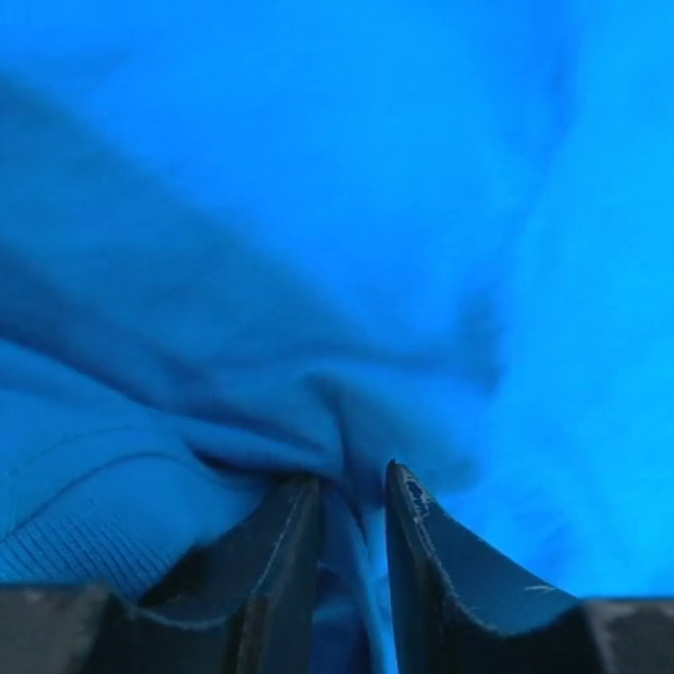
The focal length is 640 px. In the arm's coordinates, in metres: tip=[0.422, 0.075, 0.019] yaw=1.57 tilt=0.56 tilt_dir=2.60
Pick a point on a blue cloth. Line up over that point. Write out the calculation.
Blue cloth: at (230, 245)
Spot straight below the gripper: (348, 477)
Error right in the picture ≈ -0.023 m
Error up in the picture ≈ 0.054 m
Picture right, in the arm's axes = (cos(yaw), sin(yaw)) = (cos(1.57), sin(1.57)) = (0.001, 1.000)
Picture up, in the arm's axes = (-sin(yaw), cos(yaw)) = (-1.000, 0.001)
Move = error right · picture right + error up · picture up = -0.023 · (0.001, 1.000) + 0.054 · (-1.000, 0.001) = (-0.054, -0.023) m
New position = tip + move = (0.422, 0.075) + (-0.054, -0.023) = (0.368, 0.052) m
Length of the move = √((-0.054)² + (-0.023)²) = 0.059 m
Lined up before moving (within 0.02 m)? 0.059 ≥ 0.02, so no
